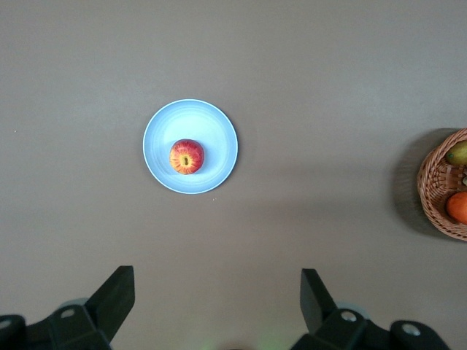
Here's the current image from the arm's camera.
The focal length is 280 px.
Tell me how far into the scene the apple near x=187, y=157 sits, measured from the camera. It's 56 cm away.
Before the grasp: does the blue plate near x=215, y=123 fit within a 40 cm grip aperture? Yes.
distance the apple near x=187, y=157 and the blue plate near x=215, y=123 About 10 cm apart.
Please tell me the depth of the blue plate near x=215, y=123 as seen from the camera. It's 60 cm away.
